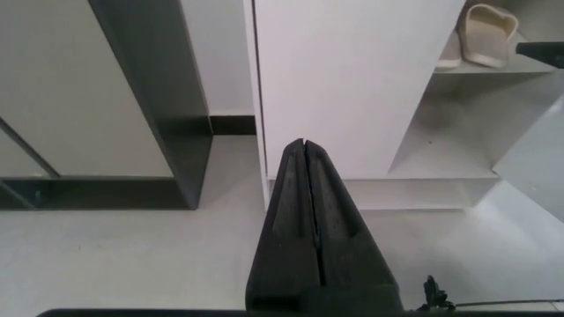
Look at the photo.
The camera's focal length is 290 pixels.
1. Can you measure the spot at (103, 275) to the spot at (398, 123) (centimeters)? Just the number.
53.7
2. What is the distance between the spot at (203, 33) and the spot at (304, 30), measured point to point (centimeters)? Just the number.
29.7
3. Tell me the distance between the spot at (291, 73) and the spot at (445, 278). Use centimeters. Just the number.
43.7
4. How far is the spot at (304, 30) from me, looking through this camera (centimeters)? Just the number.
29.2
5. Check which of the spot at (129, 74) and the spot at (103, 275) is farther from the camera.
spot at (103, 275)
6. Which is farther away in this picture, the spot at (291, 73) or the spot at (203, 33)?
spot at (203, 33)
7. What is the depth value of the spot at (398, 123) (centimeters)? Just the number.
39.0
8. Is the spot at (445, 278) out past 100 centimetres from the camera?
no
